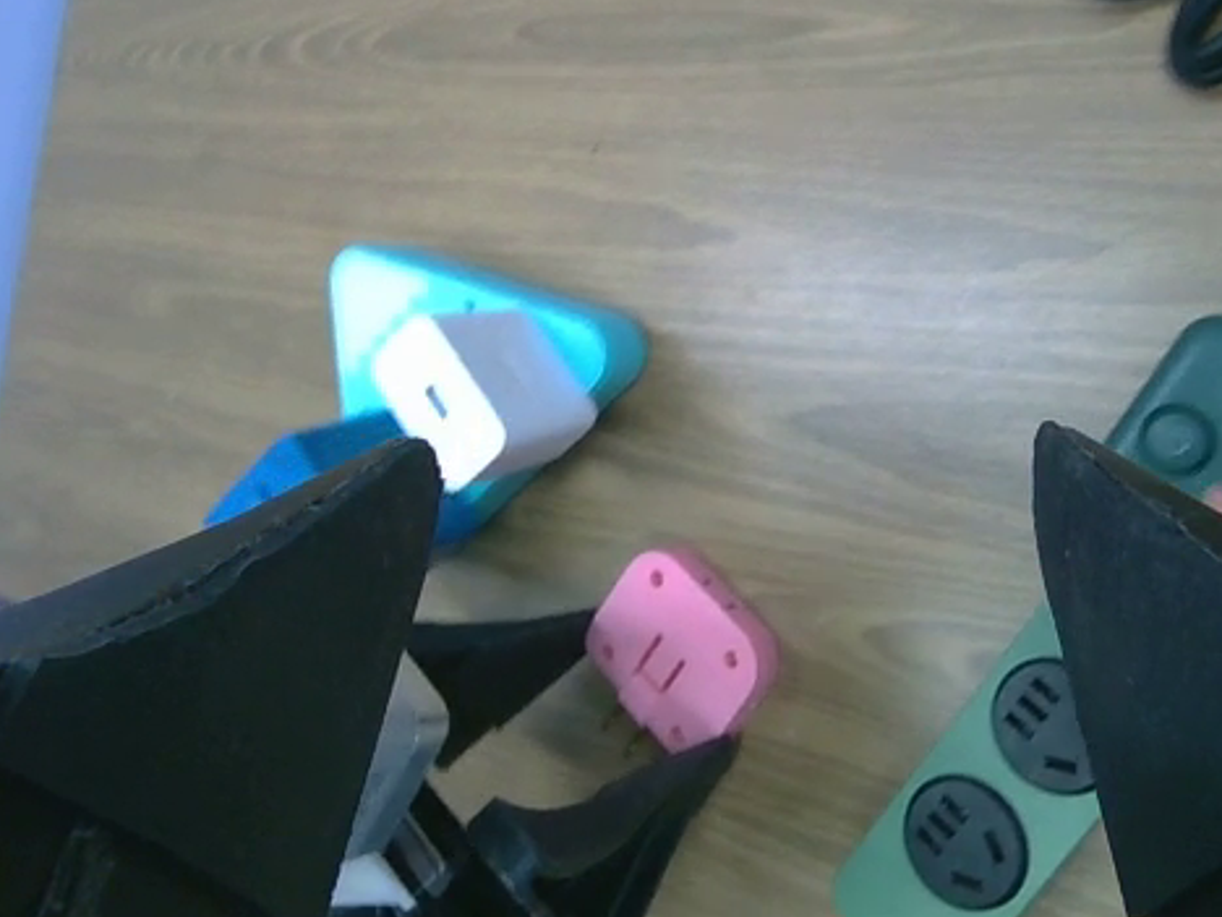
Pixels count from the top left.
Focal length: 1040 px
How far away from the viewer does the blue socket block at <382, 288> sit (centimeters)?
Looks like 40.7 cm.
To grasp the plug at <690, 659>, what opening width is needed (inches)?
About 2.6 in.
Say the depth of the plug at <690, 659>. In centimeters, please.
Approximately 35.6 cm.
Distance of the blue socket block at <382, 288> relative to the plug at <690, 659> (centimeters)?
Close to 18.8 cm.
